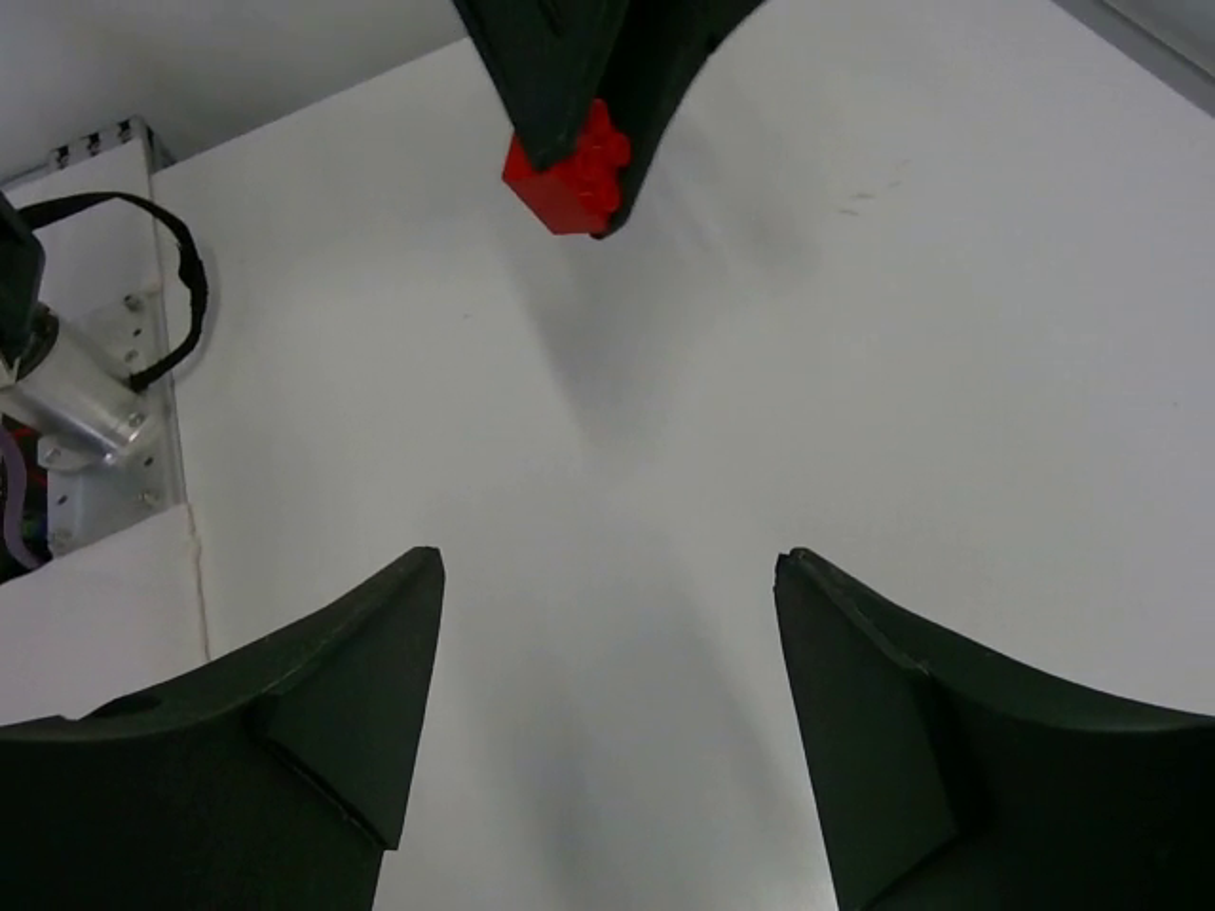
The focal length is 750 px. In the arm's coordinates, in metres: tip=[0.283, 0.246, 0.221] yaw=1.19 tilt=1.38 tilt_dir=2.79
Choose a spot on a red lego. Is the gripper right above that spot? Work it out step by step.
Red lego: at (572, 198)
Going straight down, the gripper lands at: (701, 753)
Offset right in the picture ≈ -0.012 m
Offset up in the picture ≈ 0.120 m
Picture right, in the arm's axes = (cos(yaw), sin(yaw)) = (cos(1.19), sin(1.19)) = (0.372, 0.928)
Picture up, in the arm's axes = (-sin(yaw), cos(yaw)) = (-0.928, 0.372)
Move = offset right × picture right + offset up × picture up = -0.012 × (0.372, 0.928) + 0.120 × (-0.928, 0.372) = (-0.116, 0.034) m
Target = tip + move = (0.283, 0.246) + (-0.116, 0.034) = (0.167, 0.280) m
Distance to move = √((-0.116)² + 0.034²) = 0.121 m
Lined up (within 0.02 m)? 0.121 ≥ 0.02, so no
